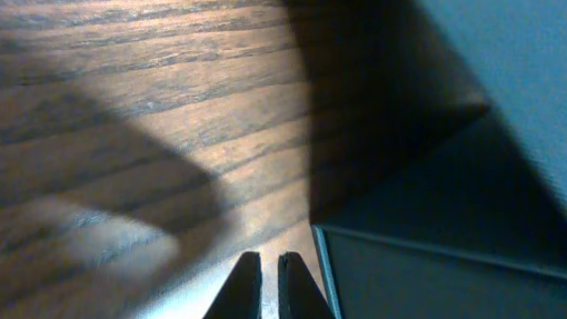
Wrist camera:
less depth (the spot at column 175, row 158 vs the spot at column 3, row 205) = the spot at column 3, row 205
distance from the spot at column 248, row 285 to the spot at column 415, row 92 = 14.5cm
the spot at column 248, row 285 z-depth = 7.4cm
